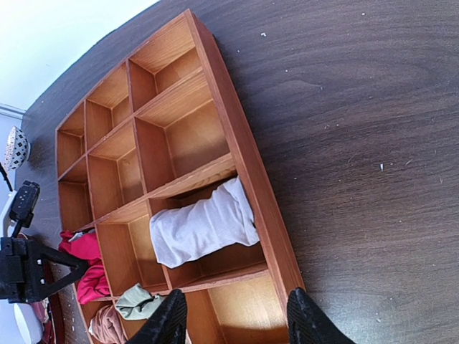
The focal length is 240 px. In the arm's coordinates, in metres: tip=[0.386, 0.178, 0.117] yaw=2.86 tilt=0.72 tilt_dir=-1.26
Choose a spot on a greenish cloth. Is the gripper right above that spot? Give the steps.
Greenish cloth: at (136, 304)
Going straight down, the gripper lands at: (276, 270)
Error right in the image ≈ -0.119 m
Error up in the image ≈ -0.046 m
Image right, in the arm's axes = (cos(yaw), sin(yaw)) = (cos(2.86), sin(2.86)) = (-0.961, 0.278)
Image up, in the arm's axes = (-sin(yaw), cos(yaw)) = (-0.278, -0.961)
Move = error right · image right + error up · image up = -0.119 · (-0.961, 0.278) + (-0.046) · (-0.278, -0.961) = (0.127, 0.011) m
Goal = tip + move = (0.386, 0.178) + (0.127, 0.011) = (0.513, 0.189) m
Distance to move = √(0.127² + 0.011²) = 0.127 m
Lined up (within 0.02 m)? 0.127 ≥ 0.02, so no
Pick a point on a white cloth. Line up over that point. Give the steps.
White cloth: at (187, 233)
Going straight down, the gripper lands at: (276, 270)
Error right in the image ≈ -0.065 m
Error up in the image ≈ 0.023 m
Image right, in the arm's axes = (cos(yaw), sin(yaw)) = (cos(2.86), sin(2.86)) = (-0.961, 0.278)
Image up, in the arm's axes = (-sin(yaw), cos(yaw)) = (-0.278, -0.961)
Move = error right · image right + error up · image up = -0.065 · (-0.961, 0.278) + 0.023 · (-0.278, -0.961) = (0.056, -0.040) m
Goal = tip + move = (0.386, 0.178) + (0.056, -0.040) = (0.442, 0.138) m
Distance to move = √(0.056² + (-0.040)²) = 0.069 m
Lined up before moving (within 0.02 m)? 0.069 ≥ 0.02, so no
